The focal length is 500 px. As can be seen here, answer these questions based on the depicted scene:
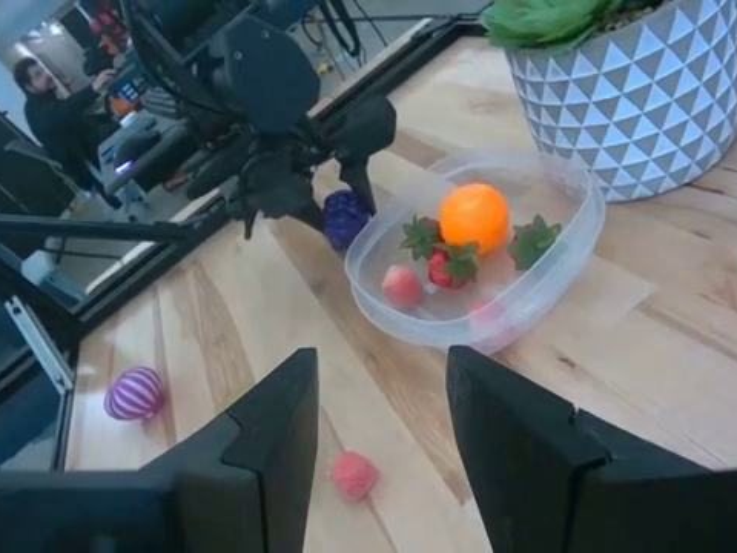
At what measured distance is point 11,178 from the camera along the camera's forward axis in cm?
363.7

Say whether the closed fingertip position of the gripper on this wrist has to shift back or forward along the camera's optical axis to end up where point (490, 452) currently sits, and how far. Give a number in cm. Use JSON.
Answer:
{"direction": "back", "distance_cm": 2.6}

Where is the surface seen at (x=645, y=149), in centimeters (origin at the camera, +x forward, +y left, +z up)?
(33.4, -17.9, 8.2)

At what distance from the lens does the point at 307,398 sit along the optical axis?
0.084 metres

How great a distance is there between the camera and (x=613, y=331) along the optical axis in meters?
0.309

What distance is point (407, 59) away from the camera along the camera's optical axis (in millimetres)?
761

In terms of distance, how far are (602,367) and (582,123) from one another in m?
0.158

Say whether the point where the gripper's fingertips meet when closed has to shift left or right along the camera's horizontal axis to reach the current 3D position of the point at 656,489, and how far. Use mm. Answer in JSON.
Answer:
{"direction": "right", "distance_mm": 23}

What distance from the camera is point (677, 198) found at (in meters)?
0.353

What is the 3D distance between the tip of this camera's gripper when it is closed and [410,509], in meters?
0.219

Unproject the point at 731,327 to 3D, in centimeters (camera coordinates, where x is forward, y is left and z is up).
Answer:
(27.7, -19.4, -2.8)

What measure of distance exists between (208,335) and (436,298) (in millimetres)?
273

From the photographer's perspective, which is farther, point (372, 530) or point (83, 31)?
point (83, 31)

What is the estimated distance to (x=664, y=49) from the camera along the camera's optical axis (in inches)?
11.51

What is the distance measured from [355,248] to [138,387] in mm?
251

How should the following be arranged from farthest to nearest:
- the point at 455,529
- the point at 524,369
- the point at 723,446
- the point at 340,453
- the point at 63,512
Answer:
the point at 340,453 → the point at 524,369 → the point at 455,529 → the point at 723,446 → the point at 63,512

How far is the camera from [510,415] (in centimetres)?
7.5

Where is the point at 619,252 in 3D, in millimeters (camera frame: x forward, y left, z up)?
(347, -169, 16)

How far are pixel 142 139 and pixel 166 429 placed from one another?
84.6 cm

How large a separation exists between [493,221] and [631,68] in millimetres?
129

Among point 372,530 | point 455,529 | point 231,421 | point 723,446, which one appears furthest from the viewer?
point 372,530

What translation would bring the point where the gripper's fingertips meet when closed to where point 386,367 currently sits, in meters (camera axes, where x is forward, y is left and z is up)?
(0.269, -0.009, -0.050)

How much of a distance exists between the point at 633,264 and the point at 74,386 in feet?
2.087

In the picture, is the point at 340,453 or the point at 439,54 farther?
the point at 439,54

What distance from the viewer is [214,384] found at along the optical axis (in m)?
0.470

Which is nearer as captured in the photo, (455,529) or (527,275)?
(455,529)

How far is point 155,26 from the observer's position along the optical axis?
0.358 meters
